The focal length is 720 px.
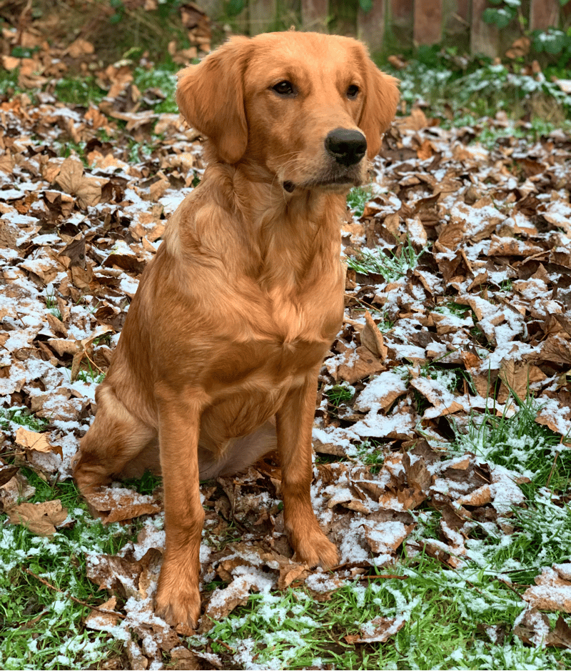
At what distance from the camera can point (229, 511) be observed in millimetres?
3055

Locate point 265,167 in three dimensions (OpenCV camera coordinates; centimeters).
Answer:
(-7, -59, 252)

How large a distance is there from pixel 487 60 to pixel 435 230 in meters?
3.82

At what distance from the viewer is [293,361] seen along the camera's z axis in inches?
103

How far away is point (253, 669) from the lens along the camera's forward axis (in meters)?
2.33

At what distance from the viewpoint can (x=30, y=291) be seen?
400 cm

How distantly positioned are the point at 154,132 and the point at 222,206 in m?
4.06

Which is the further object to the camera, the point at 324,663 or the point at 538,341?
the point at 538,341

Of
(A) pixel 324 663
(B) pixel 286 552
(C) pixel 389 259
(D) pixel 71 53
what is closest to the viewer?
(A) pixel 324 663

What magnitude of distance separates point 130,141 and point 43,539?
165 inches

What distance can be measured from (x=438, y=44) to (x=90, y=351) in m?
5.64

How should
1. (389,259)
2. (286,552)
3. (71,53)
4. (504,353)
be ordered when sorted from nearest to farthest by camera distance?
(286,552), (504,353), (389,259), (71,53)

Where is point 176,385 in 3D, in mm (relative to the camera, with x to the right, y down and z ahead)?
(-381, 175, 2527)

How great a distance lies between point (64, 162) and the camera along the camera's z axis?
502cm

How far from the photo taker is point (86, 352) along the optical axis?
144 inches

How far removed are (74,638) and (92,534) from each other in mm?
499

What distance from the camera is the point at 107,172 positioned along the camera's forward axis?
5.33 metres

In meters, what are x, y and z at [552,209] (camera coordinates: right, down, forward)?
(1.86, -0.88, 5.03)

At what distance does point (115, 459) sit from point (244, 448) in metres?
0.54

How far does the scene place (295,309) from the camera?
8.32 feet

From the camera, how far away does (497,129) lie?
6984 mm

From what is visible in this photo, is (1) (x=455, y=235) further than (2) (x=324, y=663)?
Yes
